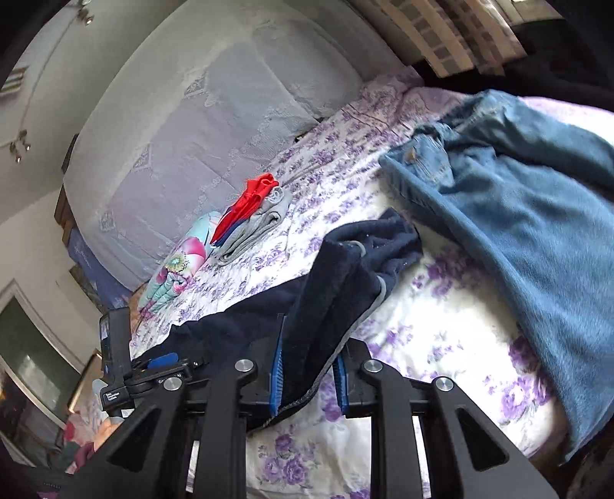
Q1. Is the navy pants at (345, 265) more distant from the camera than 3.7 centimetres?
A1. yes

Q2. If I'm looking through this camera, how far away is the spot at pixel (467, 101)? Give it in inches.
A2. 10.7 inches

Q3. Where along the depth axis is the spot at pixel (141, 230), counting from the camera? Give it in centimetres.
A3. 104.1 centimetres

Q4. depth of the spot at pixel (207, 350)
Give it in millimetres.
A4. 262 millimetres

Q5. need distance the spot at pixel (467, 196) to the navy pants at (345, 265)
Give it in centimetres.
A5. 15.6 centimetres

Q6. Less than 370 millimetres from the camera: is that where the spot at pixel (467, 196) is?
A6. yes

